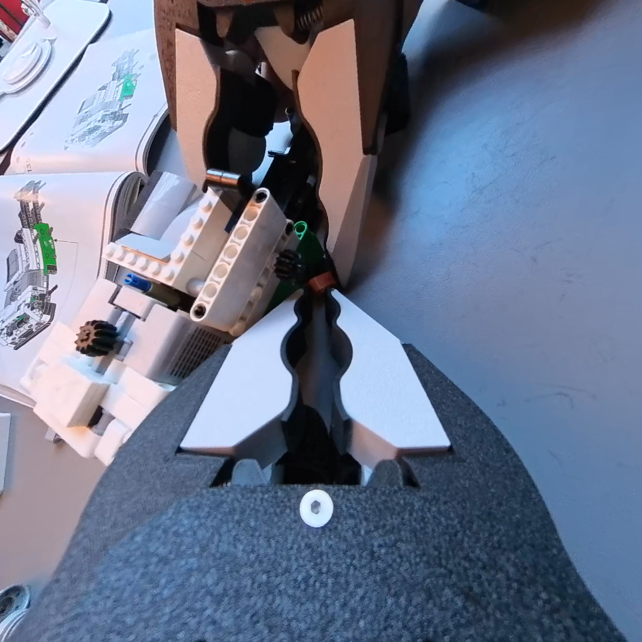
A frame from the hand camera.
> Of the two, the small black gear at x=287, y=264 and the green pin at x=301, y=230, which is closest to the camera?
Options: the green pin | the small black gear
the small black gear
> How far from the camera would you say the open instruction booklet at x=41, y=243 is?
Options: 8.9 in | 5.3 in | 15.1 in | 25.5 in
8.9 in
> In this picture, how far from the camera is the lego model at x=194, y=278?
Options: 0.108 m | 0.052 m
0.108 m
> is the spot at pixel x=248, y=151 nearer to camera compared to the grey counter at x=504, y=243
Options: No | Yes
No
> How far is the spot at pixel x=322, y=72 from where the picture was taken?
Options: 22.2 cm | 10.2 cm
10.2 cm
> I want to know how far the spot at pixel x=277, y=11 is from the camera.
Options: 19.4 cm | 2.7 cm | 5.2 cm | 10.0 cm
10.0 cm
